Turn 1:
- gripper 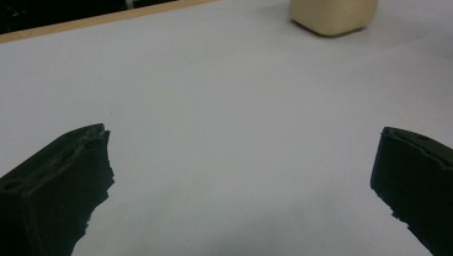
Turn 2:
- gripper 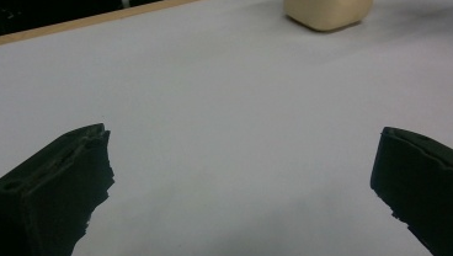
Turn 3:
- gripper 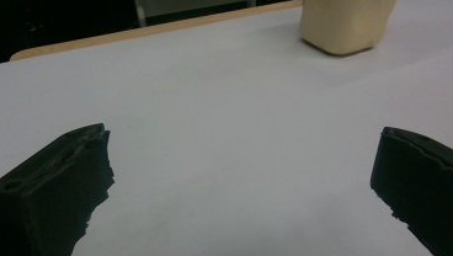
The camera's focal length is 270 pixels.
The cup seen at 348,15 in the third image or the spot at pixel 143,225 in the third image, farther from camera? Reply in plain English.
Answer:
Looks like the cup seen at 348,15 in the third image.
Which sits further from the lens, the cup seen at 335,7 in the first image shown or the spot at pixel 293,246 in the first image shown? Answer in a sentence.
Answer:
The farther one is the cup seen at 335,7 in the first image shown.
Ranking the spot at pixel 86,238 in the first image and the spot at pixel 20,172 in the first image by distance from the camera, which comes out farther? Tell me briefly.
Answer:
Probably the spot at pixel 86,238 in the first image.
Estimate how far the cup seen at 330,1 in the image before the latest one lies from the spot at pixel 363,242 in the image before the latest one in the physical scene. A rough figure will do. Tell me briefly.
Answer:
It's about 24 centimeters.
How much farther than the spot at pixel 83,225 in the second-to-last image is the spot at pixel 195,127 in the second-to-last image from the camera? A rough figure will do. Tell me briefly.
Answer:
That's about 13 centimeters.
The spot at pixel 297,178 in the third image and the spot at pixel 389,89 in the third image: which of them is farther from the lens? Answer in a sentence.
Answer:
The spot at pixel 389,89 in the third image is farther.
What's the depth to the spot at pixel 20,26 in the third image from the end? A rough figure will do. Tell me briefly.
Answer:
Estimated at 127 centimeters.
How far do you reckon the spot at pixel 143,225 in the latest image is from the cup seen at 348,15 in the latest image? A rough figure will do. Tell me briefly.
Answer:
Straight line: 29 centimeters.
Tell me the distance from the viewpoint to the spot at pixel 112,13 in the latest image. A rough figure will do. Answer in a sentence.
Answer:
The spot at pixel 112,13 in the latest image sits about 153 centimeters away.
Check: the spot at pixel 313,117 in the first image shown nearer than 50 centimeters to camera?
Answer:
Yes.
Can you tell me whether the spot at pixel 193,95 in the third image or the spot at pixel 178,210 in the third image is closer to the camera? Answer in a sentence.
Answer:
The spot at pixel 178,210 in the third image is in front.
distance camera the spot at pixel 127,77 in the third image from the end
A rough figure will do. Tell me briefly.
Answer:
26 centimeters, roughly.
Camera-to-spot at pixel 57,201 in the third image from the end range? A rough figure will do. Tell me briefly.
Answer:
I'd estimate 6 centimeters.
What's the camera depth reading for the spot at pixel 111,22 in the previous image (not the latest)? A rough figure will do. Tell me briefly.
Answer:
Roughly 36 centimeters.
